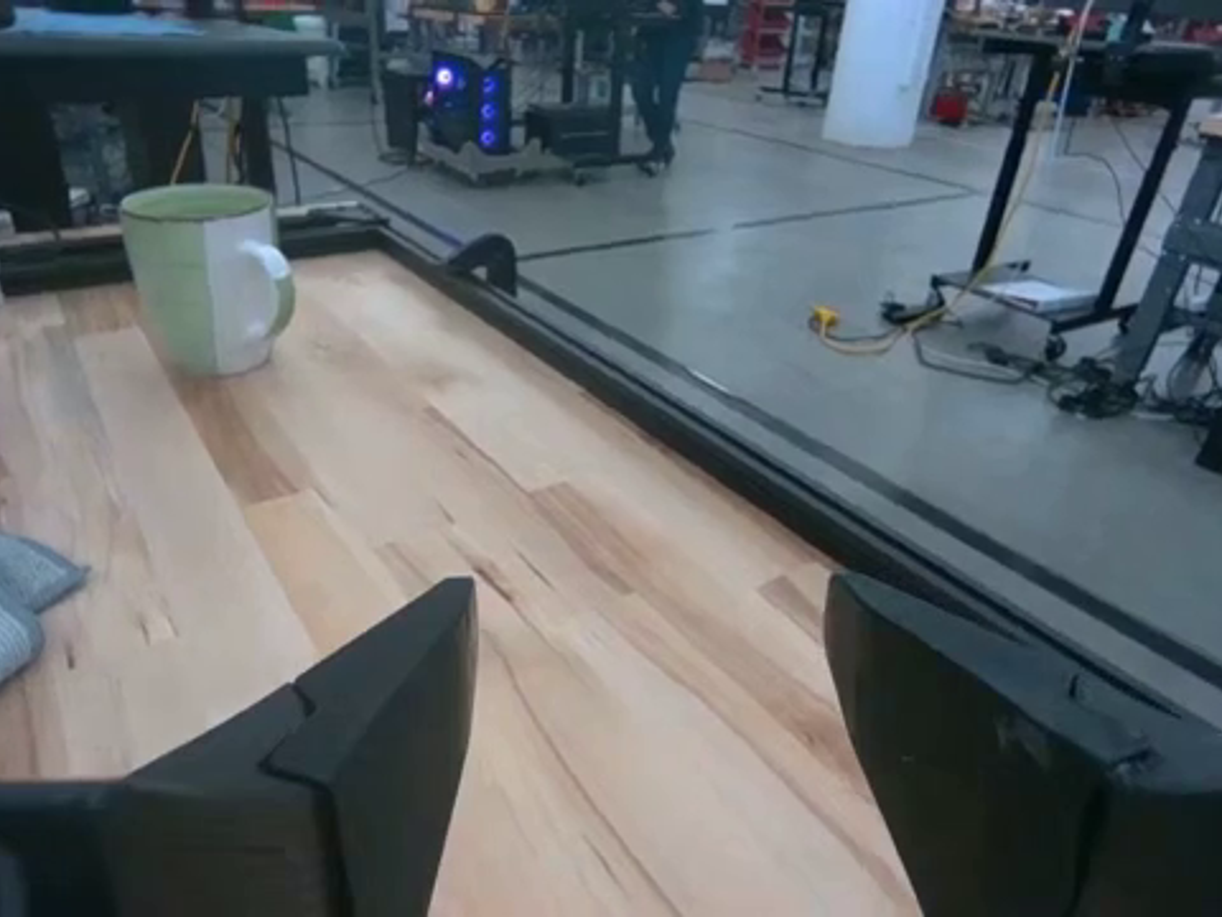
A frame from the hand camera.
Do you have the green mug in sight? (Y/N) Y
